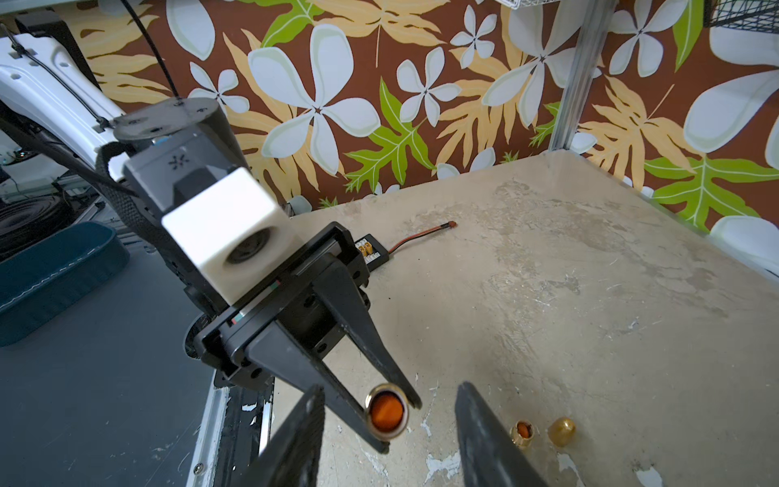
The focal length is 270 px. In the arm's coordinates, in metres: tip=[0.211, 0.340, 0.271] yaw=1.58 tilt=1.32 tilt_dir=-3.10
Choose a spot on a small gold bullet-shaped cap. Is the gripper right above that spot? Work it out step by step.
Small gold bullet-shaped cap: pixel (561, 432)
Spot straight below the gripper: (398, 434)
Gap right in the image ≈ 0.148 m
Gap up in the image ≈ 0.054 m
Image right, in the arm's axes = (cos(yaw), sin(yaw)) = (cos(1.58), sin(1.58)) = (-0.009, 1.000)
Image up, in the arm's axes = (-sin(yaw), cos(yaw)) = (-1.000, -0.009)
Move = gap right × image right + gap up × image up = 0.148 × (-0.009, 1.000) + 0.054 × (-1.000, -0.009) = (-0.055, 0.148) m
Target = tip + move = (0.211, 0.340) + (-0.055, 0.148) = (0.156, 0.488) m
Distance to move = √((-0.055)² + 0.148²) = 0.158 m
Lined up (within 0.02 m)? 0.158 ≥ 0.02, so no
